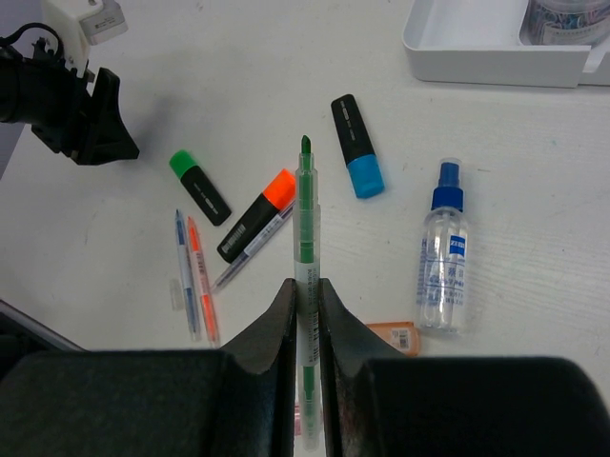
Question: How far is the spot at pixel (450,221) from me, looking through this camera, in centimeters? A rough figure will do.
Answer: 27 centimeters, roughly.

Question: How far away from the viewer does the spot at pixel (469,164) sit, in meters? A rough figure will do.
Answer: 0.30 meters.

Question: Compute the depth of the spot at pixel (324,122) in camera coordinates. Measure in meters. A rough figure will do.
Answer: The camera is 0.37 meters from the spot at pixel (324,122).

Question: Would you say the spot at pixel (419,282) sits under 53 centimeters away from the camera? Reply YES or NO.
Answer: YES.

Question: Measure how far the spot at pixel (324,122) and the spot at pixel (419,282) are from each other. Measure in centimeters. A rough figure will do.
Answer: approx 18 centimeters

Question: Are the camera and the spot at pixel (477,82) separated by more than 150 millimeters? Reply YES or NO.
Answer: YES.

